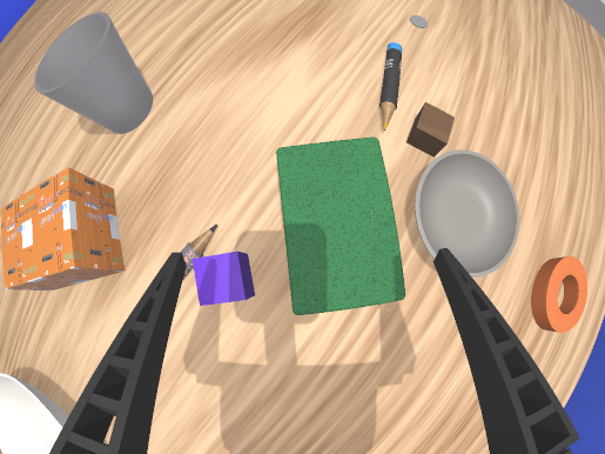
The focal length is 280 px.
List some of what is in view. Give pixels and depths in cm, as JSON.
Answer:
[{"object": "cup", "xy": [100, 77], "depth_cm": 13.4}, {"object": "block", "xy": [430, 129], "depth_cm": 17.3}, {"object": "cube", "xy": [223, 278], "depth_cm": 15.9}, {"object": "marker", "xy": [390, 82], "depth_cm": 19.1}, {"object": "sponge", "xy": [338, 226], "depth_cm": 15.3}, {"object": "box", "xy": [60, 234], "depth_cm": 13.6}]

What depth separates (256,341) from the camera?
0.18m

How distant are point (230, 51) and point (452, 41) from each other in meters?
0.22

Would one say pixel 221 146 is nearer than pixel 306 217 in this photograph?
No

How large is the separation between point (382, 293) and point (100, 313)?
0.21 metres

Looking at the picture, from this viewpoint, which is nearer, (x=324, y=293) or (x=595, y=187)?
(x=324, y=293)

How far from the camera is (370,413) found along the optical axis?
17.0 centimetres

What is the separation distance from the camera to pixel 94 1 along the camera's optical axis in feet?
0.82

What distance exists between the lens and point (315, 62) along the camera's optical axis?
0.692 ft

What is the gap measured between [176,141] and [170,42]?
4.83 inches

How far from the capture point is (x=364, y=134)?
20.0cm

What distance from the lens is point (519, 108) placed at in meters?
0.20

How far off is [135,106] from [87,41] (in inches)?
2.96

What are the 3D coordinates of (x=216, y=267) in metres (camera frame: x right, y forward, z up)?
(-0.050, 0.160, -0.024)

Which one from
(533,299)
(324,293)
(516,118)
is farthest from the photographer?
(516,118)

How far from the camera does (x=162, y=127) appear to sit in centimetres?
20.6

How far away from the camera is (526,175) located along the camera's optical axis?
0.19 meters

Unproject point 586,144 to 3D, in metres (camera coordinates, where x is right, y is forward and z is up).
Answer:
(0.320, 0.193, 0.078)
